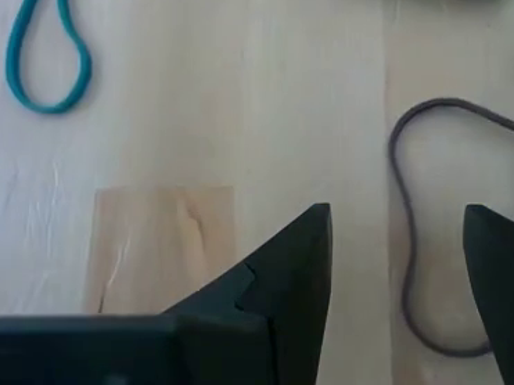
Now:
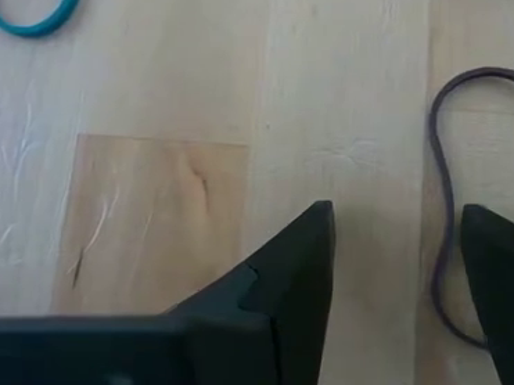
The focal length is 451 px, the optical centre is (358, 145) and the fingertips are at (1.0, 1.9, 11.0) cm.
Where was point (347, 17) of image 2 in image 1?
[311, 66]
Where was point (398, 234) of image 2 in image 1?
[367, 257]
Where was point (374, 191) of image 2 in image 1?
[345, 219]
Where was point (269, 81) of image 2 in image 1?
[248, 131]
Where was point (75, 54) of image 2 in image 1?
[91, 124]
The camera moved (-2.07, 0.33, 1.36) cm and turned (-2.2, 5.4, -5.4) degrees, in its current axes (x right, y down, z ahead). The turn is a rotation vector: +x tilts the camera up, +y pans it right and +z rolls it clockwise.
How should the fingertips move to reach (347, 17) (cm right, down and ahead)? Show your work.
In image 1: (311, 66)
Lens distortion: small
Corrected for the turn = (311, 66) rotated by (2.2, -5.4, 5.4) degrees = (276, 41)
Shift in x = 276 - 347 = -71 px
Pixels from centre = 276 - 358 = -82 px
Depth = (focal length × move right - pixels from centre × move ahead) / shift = (451 × (-2.07) - (-82) × 1.36) / (-71) = (-933.57 - (-111.52)) / (-71) = -822.05 / (-71) = 11.6 cm
Right of the camera = (x - centre x) × depth / focal length = (347 - 358) × 11.6 / 451 = -0.3 cm
Down from the camera = (y - centre y) × depth / focal length = (17 - 145) × 11.6 / 451 = -3.3 cm
From the fingertips = (right, down, depth) - fingertips = (-0.3, -3.3, 11.6) - (1.0, 1.9, 11.0) = (-1.3, -5.2, 0.6) cm
If I closed now, would that point be between the fingertips? no
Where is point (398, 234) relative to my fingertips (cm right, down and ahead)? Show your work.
In image 1: (367, 257)
Lens distortion: small
Corrected for the turn = (367, 257) rotated by (2.2, -5.4, 5.4) degrees = (315, 238)
Shift in x = 315 - 398 = -83 px
Pixels from centre = 315 - 358 = -43 px
Depth = (focal length × move right - pixels from centre × move ahead) / shift = (451 × (-2.07) - (-43) × 1.36) / (-83) = (-933.57 - (-58.48)) / (-83) = -875.09 / (-83) = 10.5 cm
Right of the camera = (x - centre x) × depth / focal length = (398 - 358) × 10.5 / 451 = 0.9 cm
Down from the camera = (y - centre y) × depth / focal length = (234 - 145) × 10.5 / 451 = 2.1 cm
From the fingertips = (right, down, depth) - fingertips = (0.9, 2.1, 10.5) - (1.0, 1.9, 11.0) = (-0.1, 0.2, -0.5) cm
If I closed now, would that point be between the fingertips? yes
